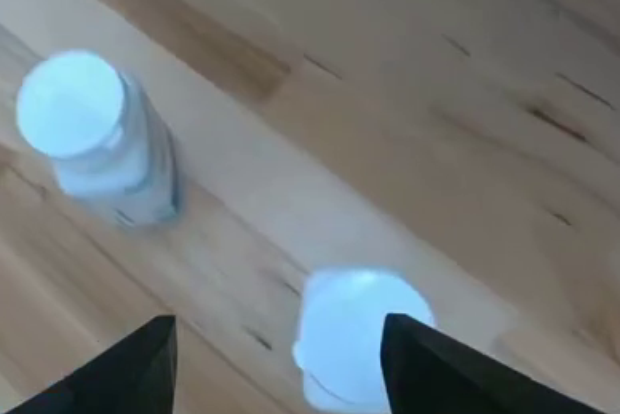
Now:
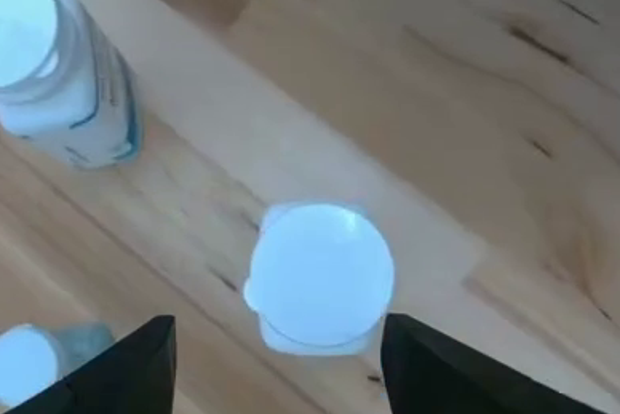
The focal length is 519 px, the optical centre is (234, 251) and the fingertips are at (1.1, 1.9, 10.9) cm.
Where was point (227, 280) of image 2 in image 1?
[261, 338]
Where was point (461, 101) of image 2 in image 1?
[486, 174]
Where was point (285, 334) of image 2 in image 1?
[331, 392]
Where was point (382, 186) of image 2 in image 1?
[414, 252]
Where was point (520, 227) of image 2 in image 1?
[546, 294]
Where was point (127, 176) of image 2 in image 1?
[168, 238]
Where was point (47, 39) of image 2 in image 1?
[113, 115]
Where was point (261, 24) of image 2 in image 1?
[296, 100]
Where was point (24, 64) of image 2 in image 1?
[91, 136]
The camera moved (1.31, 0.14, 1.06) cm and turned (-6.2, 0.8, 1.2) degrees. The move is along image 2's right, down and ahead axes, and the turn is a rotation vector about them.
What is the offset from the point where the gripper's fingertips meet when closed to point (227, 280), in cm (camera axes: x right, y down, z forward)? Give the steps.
Same point in image 1: (261, 338)
Lens distortion: small
Corrected for the turn = (261, 338) rotated by (6.2, -0.8, -1.2) degrees = (255, 281)
Disparity in x = 255 - 227 = 28 px
Pixels from centre = 255 - 234 = 21 px
Depth = (focal length × move right - pixels from centre × move ahead) / disparity = (519 × 1.31 - 21 × 1.06) / 28 = (679.89 - 22.26) / 28 = 657.63 / 28 = 23.5 cm
Right of the camera = (x - centre x) × depth / focal length = (227 - 234) × 23.5 / 519 = -0.3 cm
Down from the camera = (y - centre y) × depth / focal length = (280 - 251) × 23.5 / 519 = 1.3 cm
From the fingertips = (right, down, depth) - fingertips = (-0.3, 1.3, 23.5) - (1.1, 1.9, 10.9) = (-1.4, -0.6, 12.6) cm
Between the fingers? no
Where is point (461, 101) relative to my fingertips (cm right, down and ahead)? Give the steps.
Same point in image 1: (486, 174)
Lens distortion: small
Corrected for the turn = (486, 174) rotated by (6.2, -0.8, -1.2) degrees = (480, 111)
Disparity in x = 480 - 461 = 19 px
Pixels from centre = 480 - 234 = 246 px
Depth = (focal length × move right - pixels from centre × move ahead) / disparity = (519 × 1.31 - 246 × 1.06) / 19 = (679.89 - 260.76) / 19 = 419.13 / 19 = 22.1 cm
Right of the camera = (x - centre x) × depth / focal length = (461 - 234) × 22.1 / 519 = 9.7 cm
Down from the camera = (y - centre y) × depth / focal length = (101 - 251) × 22.1 / 519 = -6.4 cm
From the fingertips = (right, down, depth) - fingertips = (9.7, -6.4, 22.1) - (1.1, 1.9, 10.9) = (8.6, -8.3, 11.2) cm
Between the fingers? no
